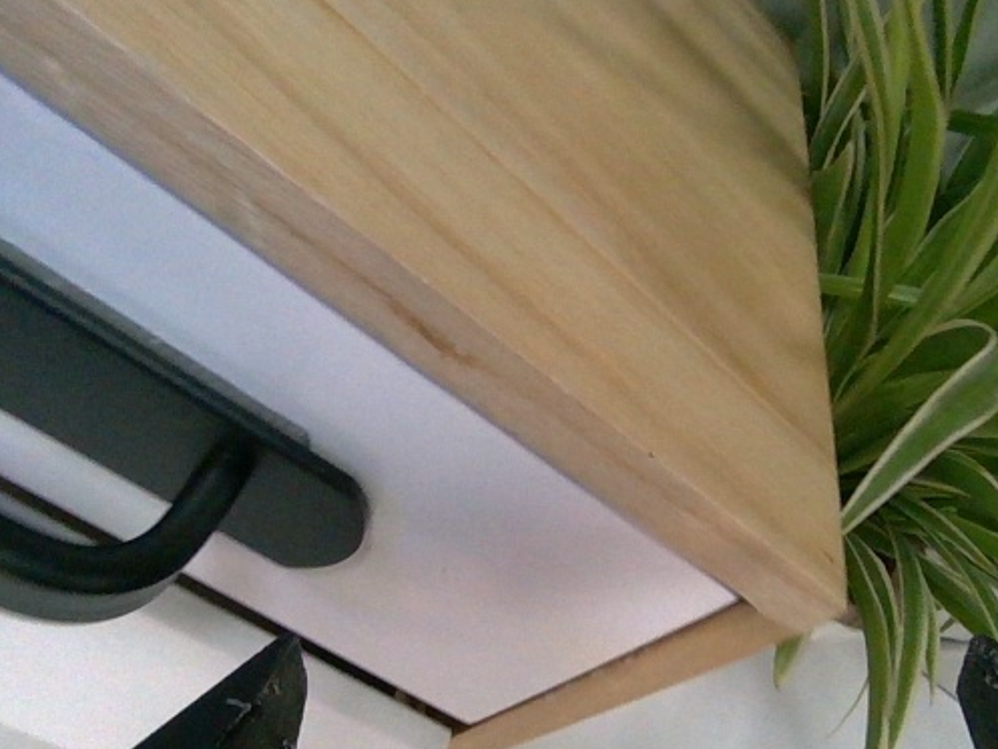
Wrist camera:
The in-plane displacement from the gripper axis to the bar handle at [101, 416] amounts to 0.07m to the left and 0.02m up.
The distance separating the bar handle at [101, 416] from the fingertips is 0.08m.
